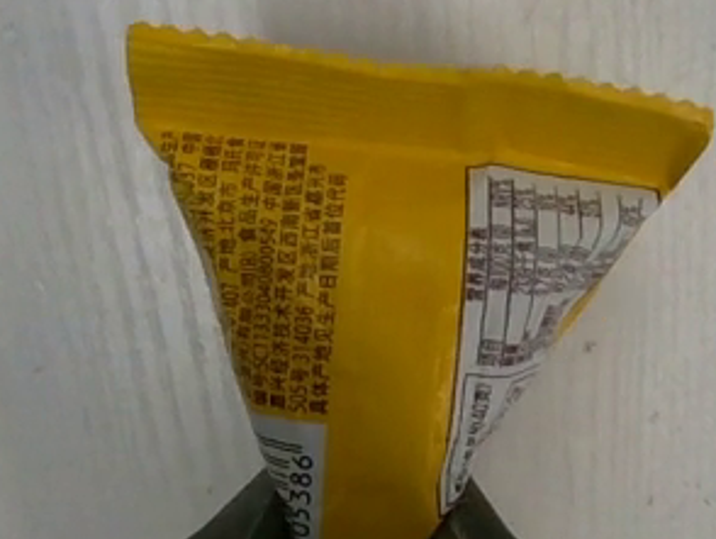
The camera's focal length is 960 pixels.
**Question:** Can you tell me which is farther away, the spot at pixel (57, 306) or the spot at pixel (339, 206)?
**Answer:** The spot at pixel (57, 306)

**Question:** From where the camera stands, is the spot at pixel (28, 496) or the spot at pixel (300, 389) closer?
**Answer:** The spot at pixel (300, 389)

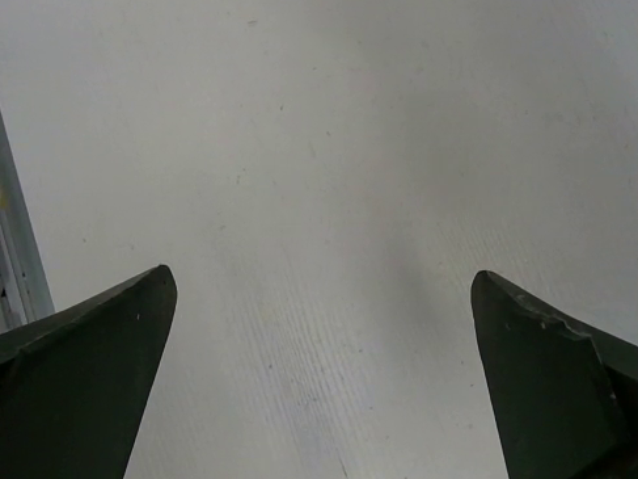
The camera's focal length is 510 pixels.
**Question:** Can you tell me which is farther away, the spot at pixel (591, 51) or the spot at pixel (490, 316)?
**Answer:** The spot at pixel (591, 51)

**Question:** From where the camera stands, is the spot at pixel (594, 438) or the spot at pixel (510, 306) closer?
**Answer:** The spot at pixel (594, 438)

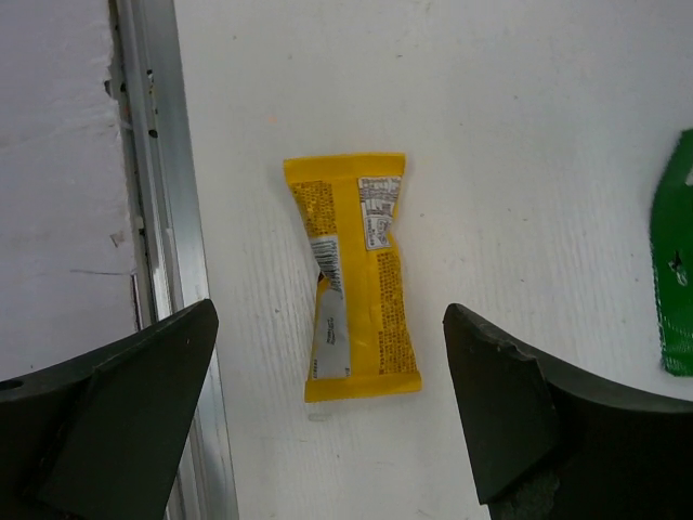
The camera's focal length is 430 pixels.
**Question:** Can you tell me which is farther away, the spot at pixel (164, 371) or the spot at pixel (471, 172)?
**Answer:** The spot at pixel (471, 172)

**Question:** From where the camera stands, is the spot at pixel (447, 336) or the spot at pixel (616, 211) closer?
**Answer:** The spot at pixel (447, 336)

